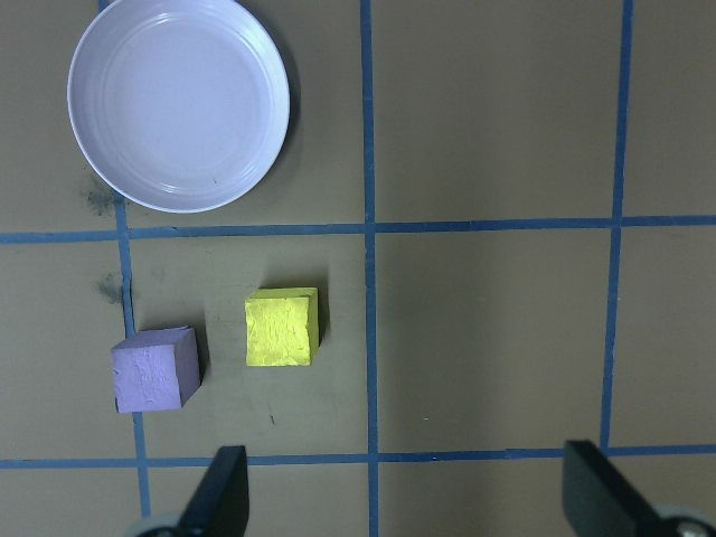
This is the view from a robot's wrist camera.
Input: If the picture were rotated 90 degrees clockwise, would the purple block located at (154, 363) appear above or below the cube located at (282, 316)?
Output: above
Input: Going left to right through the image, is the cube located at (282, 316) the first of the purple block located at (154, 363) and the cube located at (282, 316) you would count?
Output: no
